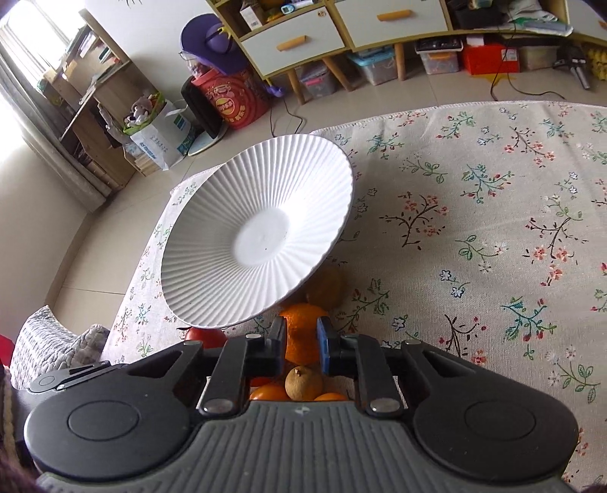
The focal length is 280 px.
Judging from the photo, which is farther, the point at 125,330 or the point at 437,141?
the point at 125,330

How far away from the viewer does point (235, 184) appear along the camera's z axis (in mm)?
305

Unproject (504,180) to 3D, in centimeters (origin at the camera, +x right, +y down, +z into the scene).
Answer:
(17.1, -6.5, 18.6)

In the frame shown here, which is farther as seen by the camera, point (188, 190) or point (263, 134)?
point (263, 134)

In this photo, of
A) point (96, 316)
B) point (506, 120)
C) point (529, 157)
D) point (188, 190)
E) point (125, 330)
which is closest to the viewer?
point (529, 157)

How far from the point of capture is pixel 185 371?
70 mm

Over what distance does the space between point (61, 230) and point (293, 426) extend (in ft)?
8.007

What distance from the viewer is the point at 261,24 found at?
0.773m

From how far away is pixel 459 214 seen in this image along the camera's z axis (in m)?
0.193

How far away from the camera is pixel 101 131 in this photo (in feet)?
5.063

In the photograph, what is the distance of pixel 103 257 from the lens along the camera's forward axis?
134.1cm

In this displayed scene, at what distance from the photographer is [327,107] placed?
3.284 feet

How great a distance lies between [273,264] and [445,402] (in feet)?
0.634

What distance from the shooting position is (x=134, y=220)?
4.403 feet

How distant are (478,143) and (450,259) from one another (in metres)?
0.132

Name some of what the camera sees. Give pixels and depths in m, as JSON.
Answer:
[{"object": "plate", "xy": [262, 235], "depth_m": 0.272}, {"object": "large orange", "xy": [302, 341], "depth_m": 0.168}]

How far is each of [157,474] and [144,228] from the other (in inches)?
55.32

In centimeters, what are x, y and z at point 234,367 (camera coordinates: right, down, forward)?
(-1.9, 3.1, 7.5)
